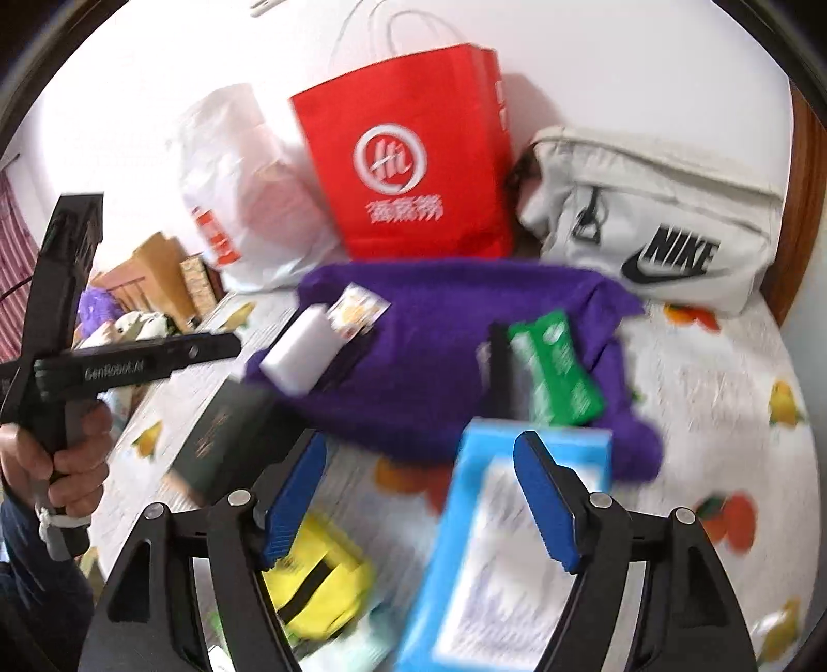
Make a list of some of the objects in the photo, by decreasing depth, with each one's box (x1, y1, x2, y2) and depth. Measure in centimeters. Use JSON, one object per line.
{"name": "white plastic bag", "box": [171, 84, 345, 291], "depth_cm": 36.0}
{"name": "red paper bag", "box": [292, 44, 512, 259], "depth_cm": 29.6}
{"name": "white bottle", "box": [260, 304, 346, 396], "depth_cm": 28.2}
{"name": "purple towel", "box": [285, 260, 662, 481], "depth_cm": 27.6}
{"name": "green snack packet", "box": [509, 311, 604, 426], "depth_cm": 22.3}
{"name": "dark green box", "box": [166, 379, 308, 506], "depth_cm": 21.8}
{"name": "yellow pouch", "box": [263, 513, 374, 641], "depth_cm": 14.8}

